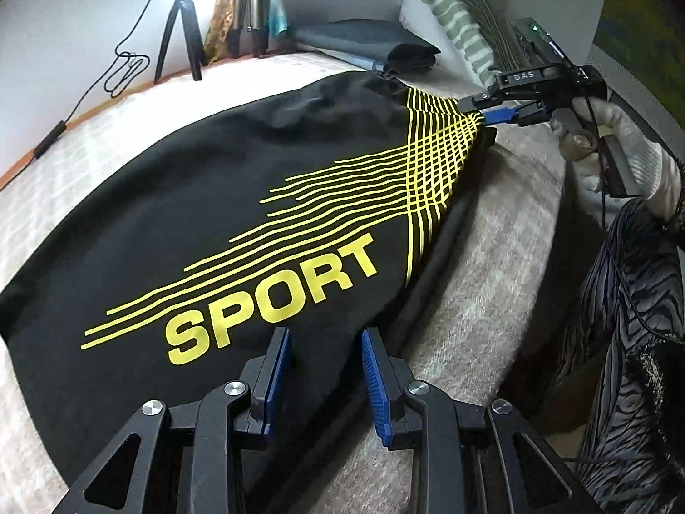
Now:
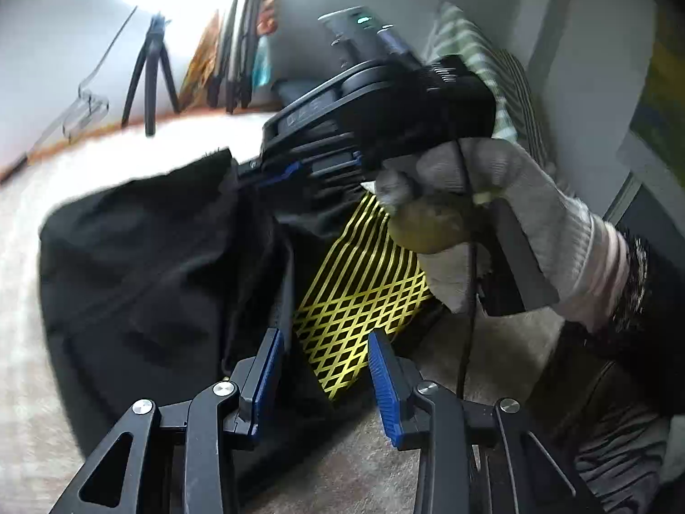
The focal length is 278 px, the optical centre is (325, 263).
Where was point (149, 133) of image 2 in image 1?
[196, 78]
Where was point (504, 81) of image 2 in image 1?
[474, 10]
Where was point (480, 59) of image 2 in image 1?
out of view
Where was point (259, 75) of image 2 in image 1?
[276, 24]
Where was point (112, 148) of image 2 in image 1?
[166, 92]
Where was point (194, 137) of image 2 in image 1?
[245, 73]
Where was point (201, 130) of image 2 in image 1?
[245, 69]
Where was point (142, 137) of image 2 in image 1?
[191, 81]
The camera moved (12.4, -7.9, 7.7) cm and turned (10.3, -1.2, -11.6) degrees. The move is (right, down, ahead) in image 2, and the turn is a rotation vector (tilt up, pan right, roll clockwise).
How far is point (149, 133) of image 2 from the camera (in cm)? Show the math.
In image 1: (196, 78)
Lens distortion: too large to triangulate
Depth by eye ≈ 32.0 cm
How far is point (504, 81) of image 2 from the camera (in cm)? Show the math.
In image 1: (474, 10)
Lens distortion: too large to triangulate
Depth by eye ≈ 57.5 cm
